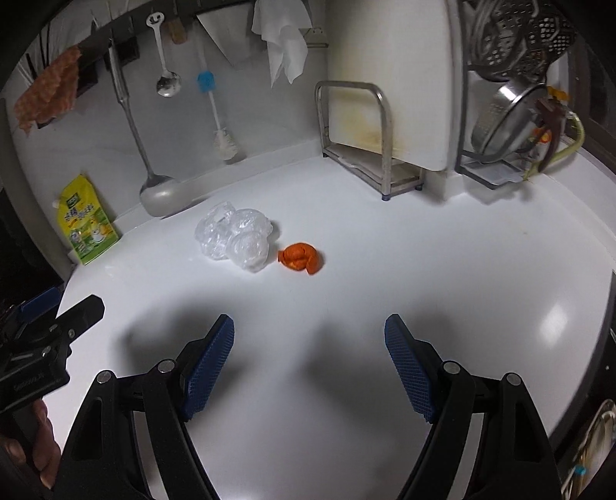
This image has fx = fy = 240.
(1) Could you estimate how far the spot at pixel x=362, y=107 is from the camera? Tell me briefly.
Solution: Around 28.6 cm.
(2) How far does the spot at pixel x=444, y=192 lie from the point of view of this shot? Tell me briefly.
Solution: Somewhere near 30.4 cm.
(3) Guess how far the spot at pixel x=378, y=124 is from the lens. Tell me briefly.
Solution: It's about 27.0 cm away.
